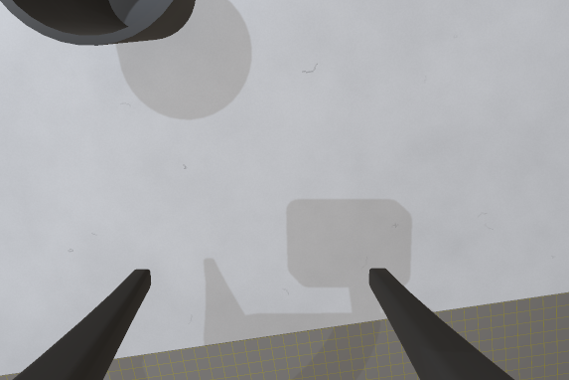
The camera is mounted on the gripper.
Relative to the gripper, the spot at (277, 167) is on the right.
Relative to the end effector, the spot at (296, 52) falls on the right.
